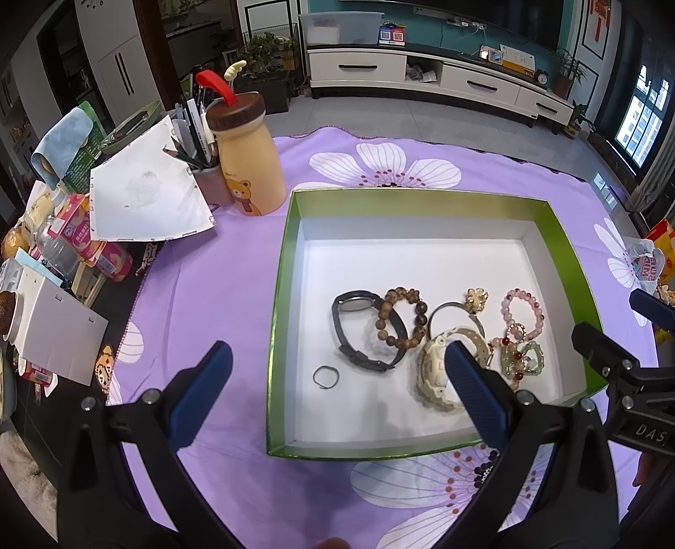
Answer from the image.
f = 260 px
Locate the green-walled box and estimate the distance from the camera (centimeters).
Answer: (282, 270), 17.9 cm
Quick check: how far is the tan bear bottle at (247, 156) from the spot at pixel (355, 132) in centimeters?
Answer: Roughly 115.2 cm.
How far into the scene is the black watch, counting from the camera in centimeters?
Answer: I'd say 22.9 cm.
